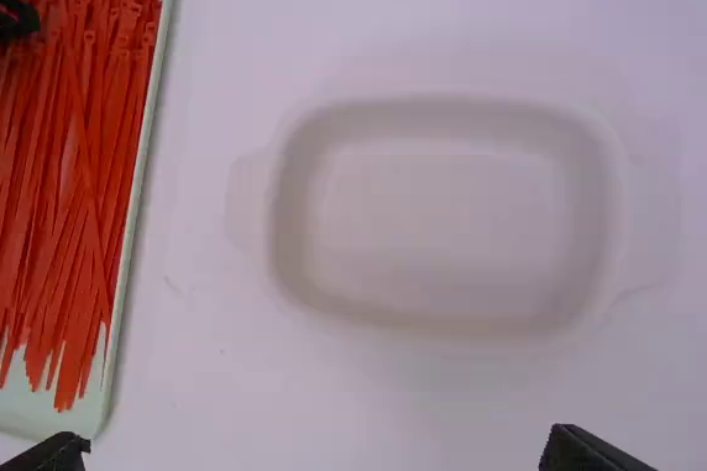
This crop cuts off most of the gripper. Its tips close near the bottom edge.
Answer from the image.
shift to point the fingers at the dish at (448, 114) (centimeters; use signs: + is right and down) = [7.8, -3.6]
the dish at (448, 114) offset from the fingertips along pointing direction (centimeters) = 22.9
